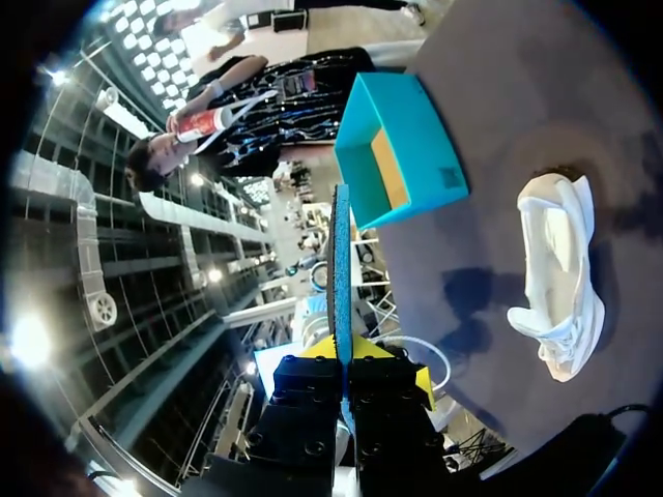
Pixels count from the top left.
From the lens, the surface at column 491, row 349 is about 38.0 cm away.
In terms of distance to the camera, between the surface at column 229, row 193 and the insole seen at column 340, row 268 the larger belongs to the surface at column 229, row 193.
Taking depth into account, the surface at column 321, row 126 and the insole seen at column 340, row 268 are 68.4 cm apart.
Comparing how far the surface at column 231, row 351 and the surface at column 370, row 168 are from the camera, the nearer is the surface at column 370, row 168.
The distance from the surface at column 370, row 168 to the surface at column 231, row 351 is 761.6 cm.
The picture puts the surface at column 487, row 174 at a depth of 30.1 cm.
